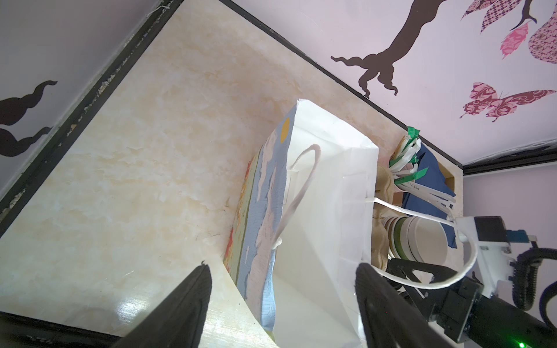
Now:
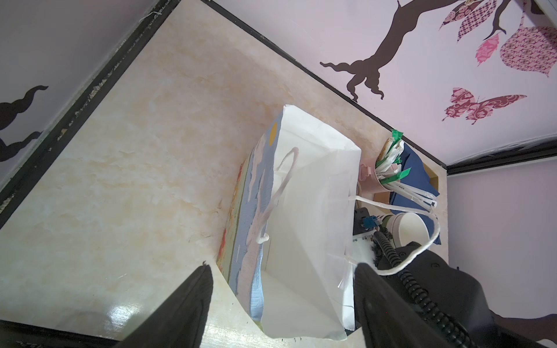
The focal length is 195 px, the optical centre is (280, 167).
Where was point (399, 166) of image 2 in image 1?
[415, 166]
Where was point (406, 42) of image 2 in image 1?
[424, 34]
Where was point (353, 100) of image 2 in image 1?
[365, 96]
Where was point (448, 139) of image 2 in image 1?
[465, 137]
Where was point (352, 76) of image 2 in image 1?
[364, 70]
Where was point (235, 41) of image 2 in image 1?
[244, 35]
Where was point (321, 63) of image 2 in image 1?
[332, 57]
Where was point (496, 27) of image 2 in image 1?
[526, 16]
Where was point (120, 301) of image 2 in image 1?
[127, 298]
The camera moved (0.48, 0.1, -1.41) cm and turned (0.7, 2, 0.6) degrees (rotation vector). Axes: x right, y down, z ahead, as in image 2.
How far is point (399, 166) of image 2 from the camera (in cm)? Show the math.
Match in image 1: (415, 166)
Lens distortion: small
With the camera's turn undone = (415, 166) rotated by (-0.7, -2, -0.6) degrees = (405, 167)
Disparity in x = 405 - 399 = 6 px, too small to triangulate
Depth by eye ~ 41.8 cm
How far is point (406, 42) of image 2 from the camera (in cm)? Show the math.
Match in image 1: (424, 34)
Lens distortion: small, but non-square pixels can throw off triangulation
Depth by eye ~ 52.3 cm
